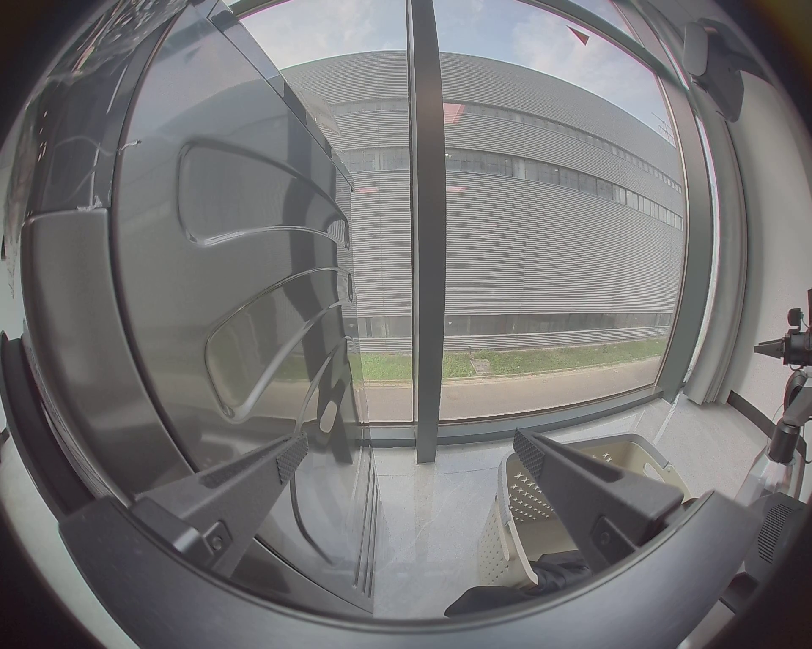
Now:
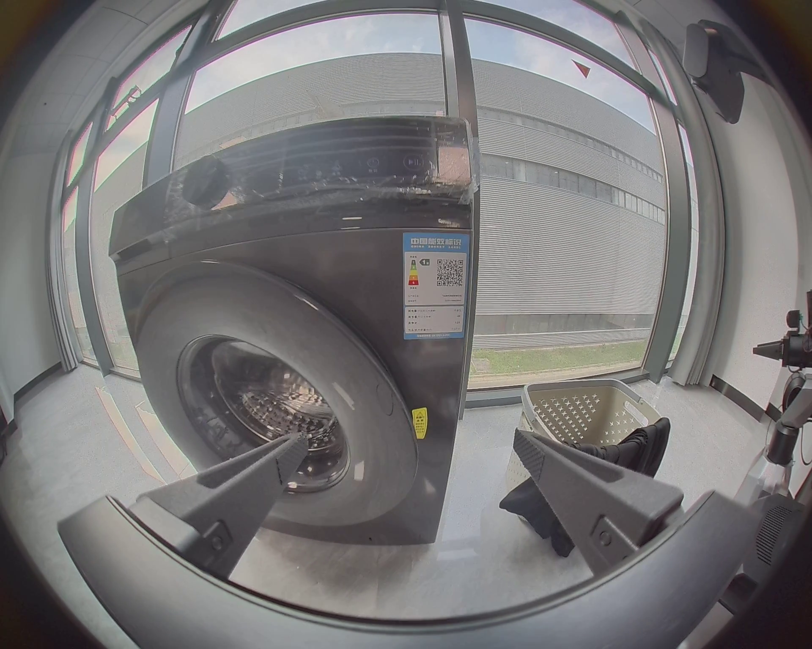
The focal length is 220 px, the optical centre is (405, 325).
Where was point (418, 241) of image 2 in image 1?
out of view
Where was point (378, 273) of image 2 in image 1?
out of view
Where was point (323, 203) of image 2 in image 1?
out of view
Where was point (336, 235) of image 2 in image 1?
out of view
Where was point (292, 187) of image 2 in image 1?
out of view
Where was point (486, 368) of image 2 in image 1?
[466, 398]
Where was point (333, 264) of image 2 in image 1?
out of view
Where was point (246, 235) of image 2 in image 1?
out of view
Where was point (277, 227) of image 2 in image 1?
out of view
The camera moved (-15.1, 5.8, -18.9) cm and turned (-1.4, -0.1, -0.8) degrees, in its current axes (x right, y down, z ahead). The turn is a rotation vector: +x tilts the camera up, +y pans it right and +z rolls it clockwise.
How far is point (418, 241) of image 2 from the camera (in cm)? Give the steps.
In image 1: out of view, so can't triangulate
Estimated depth ≈ 20.0 cm
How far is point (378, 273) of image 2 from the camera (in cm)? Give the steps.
In image 1: out of view, so can't triangulate
Estimated depth ≈ 20.8 cm
